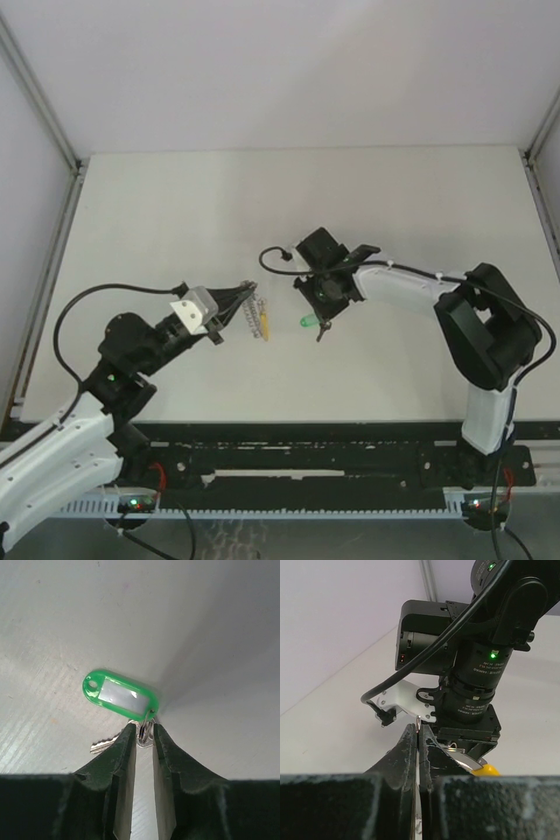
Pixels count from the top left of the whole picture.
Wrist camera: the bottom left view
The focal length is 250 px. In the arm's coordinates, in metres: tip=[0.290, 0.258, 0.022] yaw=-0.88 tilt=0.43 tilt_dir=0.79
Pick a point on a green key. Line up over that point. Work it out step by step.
Green key: pixel (122, 691)
Where the gripper would land: (144, 717)
Offset right in the image ~ -0.014 m
Offset up in the image ~ 0.016 m
Image right, in the arm's axes = (cos(yaw), sin(yaw)) = (cos(-0.88), sin(-0.88)) = (0.637, -0.771)
Image up, in the arm's axes = (-sin(yaw), cos(yaw)) = (0.771, 0.637)
Move = offset right * image right + offset up * image up = -0.014 * (0.637, -0.771) + 0.016 * (0.771, 0.637) = (0.003, 0.021) m
New position = tip + move = (0.290, 0.258) + (0.003, 0.021) = (0.293, 0.279) m
Distance to move = sqrt(0.003**2 + 0.021**2) = 0.021 m
Lined up before the move (within 0.02 m)? 0.021 >= 0.02, so no
